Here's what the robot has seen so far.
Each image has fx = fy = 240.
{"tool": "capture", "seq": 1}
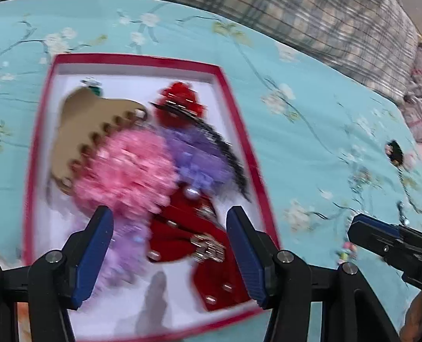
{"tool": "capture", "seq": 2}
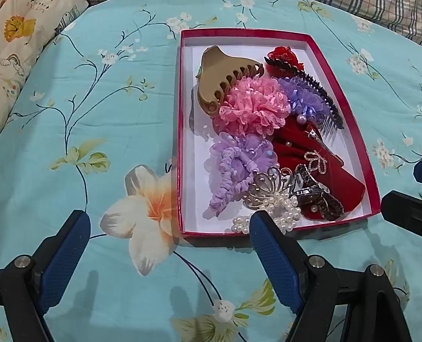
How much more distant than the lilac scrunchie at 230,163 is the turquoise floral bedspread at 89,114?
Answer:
2.0 inches
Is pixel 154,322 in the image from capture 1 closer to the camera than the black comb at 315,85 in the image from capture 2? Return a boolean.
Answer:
True
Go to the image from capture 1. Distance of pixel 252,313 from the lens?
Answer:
6.9 inches
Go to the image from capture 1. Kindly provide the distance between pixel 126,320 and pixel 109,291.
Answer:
1.1 inches
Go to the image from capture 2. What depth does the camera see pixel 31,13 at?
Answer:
10.3 inches
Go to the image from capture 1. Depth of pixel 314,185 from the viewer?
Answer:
12.2 inches
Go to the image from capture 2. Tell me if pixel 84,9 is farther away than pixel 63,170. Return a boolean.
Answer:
True
